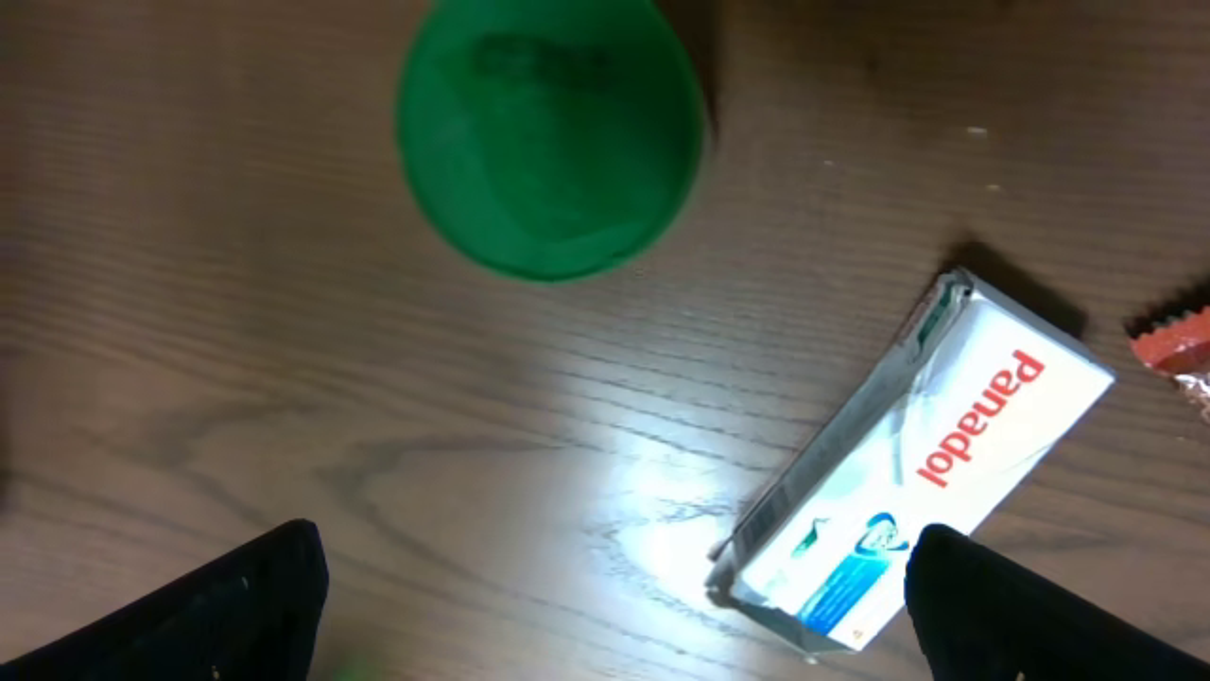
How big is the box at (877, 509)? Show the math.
Physical size ≈ 13.0 cm
Edge pixels: (776, 632), (1038, 316)
Size in pixels = sqrt((1038 - 776)^2 + (632 - 316)^2) = 410 px
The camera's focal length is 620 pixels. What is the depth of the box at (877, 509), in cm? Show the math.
Depth = focal length * physical size / size in pixels = 620 * 13.0 / 410 = 19.7 cm
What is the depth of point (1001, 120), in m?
0.179
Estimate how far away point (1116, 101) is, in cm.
17.2
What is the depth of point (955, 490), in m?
0.185
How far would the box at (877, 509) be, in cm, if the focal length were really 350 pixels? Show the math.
Depth = focal length * physical size / size in pixels = 350 * 13.0 / 410 = 11.1 cm
